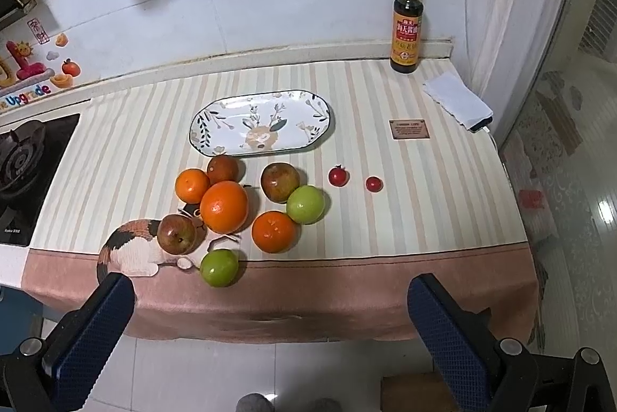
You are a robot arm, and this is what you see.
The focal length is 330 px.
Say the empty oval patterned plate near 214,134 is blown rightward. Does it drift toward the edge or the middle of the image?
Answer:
the middle
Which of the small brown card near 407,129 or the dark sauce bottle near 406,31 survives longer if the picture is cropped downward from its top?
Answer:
the small brown card
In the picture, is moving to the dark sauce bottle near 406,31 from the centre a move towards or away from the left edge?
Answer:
away from
